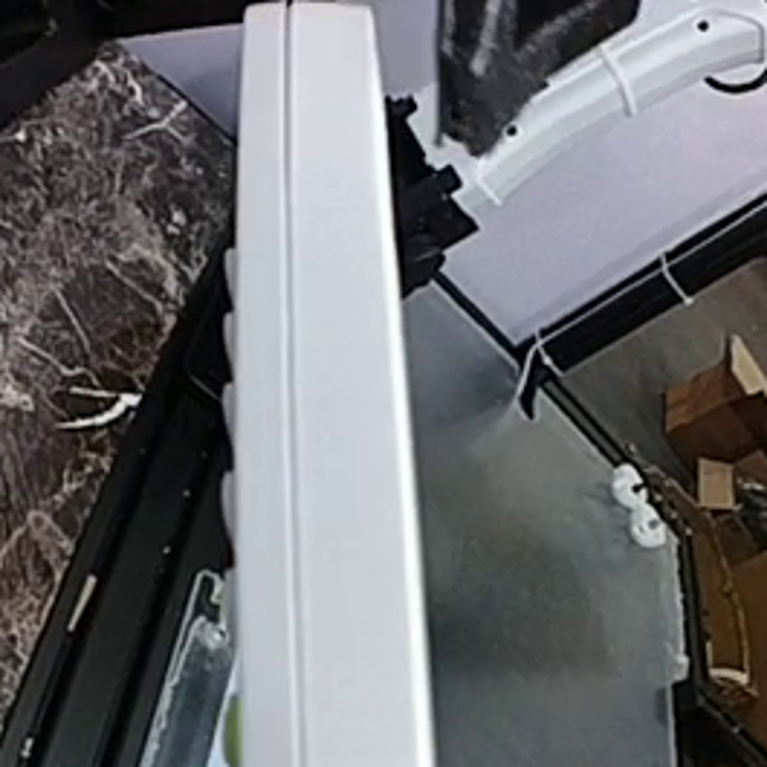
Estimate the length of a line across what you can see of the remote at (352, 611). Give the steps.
True size: about 1.5 cm
Opposite edges: (236, 615), (425, 610)
Size in the image = sqrt((425 - 236)^2 + (615 - 610)^2) = 189 px
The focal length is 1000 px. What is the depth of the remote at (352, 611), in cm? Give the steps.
Depth = focal length * true size / size in the image = 1000 * 1.5 / 189 = 7.9 cm
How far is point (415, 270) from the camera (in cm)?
49.5
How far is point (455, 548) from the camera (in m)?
0.622
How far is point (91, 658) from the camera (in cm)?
38.8
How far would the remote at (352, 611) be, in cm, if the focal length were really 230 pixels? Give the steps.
Depth = focal length * true size / size in the image = 230 * 1.5 / 189 = 1.8 cm
